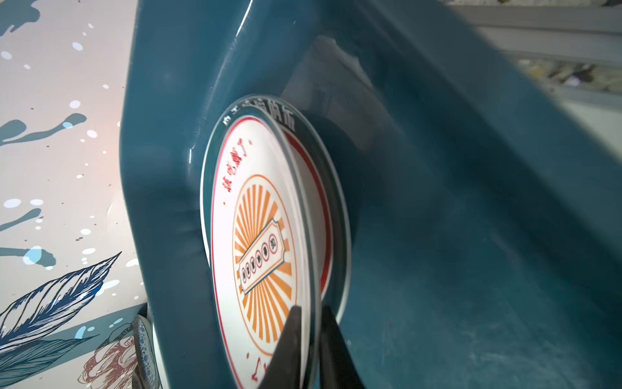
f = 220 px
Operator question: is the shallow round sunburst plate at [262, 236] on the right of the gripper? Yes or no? No
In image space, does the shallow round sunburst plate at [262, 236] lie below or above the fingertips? The shallow round sunburst plate at [262, 236] appears above the fingertips in the shot.
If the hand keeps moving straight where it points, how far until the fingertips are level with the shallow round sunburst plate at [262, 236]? 0.067 metres more.
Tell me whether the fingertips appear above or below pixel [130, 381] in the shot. In the shot, the fingertips are above pixel [130, 381].
